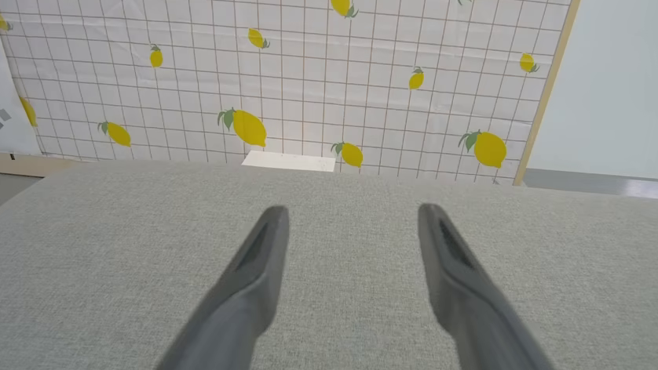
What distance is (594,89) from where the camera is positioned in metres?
0.995

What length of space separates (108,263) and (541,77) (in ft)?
2.930

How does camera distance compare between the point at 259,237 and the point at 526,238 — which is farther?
the point at 526,238

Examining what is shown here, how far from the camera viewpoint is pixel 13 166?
1.083 meters

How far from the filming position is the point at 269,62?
866 mm

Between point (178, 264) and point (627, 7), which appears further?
point (627, 7)

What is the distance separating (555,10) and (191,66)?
2.608 ft

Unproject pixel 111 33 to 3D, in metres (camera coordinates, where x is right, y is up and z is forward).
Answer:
(-0.489, 0.341, 0.860)

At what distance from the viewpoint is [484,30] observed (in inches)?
31.44

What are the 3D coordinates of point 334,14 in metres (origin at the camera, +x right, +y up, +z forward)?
(0.010, 0.360, 0.806)

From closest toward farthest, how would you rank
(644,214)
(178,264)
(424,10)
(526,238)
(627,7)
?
(178,264) < (526,238) < (644,214) < (424,10) < (627,7)

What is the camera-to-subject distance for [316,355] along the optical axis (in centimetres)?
22.1

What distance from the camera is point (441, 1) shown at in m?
0.779

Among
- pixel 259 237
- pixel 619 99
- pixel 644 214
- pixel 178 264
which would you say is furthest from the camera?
pixel 619 99

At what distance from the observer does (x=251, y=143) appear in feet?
3.192

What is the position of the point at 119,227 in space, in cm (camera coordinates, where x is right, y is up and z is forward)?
(-17.9, -3.6, 32.7)

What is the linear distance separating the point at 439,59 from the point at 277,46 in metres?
0.356

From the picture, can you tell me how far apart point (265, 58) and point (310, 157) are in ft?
0.847

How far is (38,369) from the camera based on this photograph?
0.210 m

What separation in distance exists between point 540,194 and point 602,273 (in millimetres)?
148

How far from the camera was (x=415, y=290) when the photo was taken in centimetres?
26.8

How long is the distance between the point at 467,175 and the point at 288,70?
0.511m

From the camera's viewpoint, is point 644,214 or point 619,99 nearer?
point 644,214
